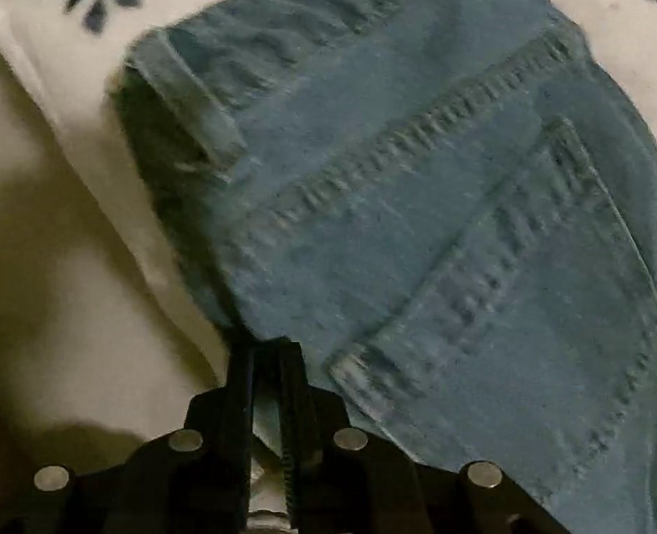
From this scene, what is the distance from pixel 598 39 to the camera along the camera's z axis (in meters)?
0.160

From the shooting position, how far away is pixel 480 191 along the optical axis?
0.132 meters

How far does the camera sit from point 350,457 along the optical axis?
0.070 metres

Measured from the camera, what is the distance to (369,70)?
124mm

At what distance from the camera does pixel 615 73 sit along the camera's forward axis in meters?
0.162

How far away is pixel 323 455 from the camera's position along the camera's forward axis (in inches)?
2.88
